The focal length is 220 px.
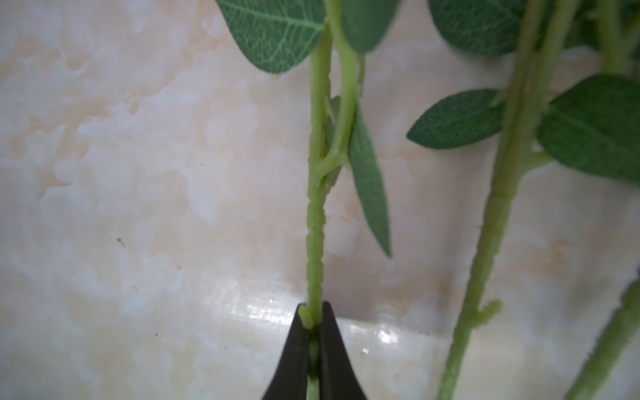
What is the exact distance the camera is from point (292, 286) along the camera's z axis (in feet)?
0.33

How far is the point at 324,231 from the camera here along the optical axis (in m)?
0.09

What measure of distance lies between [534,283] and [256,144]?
11.7cm

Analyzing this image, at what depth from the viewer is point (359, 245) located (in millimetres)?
92

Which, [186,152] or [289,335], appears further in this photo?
[186,152]

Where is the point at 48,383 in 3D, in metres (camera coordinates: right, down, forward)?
(-0.170, 0.116, 0.144)

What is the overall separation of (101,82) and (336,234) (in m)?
0.12

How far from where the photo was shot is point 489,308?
8.6 cm

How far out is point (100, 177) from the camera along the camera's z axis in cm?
11.1

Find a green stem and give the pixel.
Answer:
(315, 243)

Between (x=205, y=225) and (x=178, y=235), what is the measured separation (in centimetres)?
1.7

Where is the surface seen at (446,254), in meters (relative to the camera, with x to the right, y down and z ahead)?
(0.052, 0.023, 0.086)

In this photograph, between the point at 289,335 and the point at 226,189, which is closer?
the point at 289,335

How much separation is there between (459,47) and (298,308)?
105 mm

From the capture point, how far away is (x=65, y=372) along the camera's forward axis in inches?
5.49

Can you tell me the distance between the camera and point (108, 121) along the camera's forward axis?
0.345 feet

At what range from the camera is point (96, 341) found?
0.13m
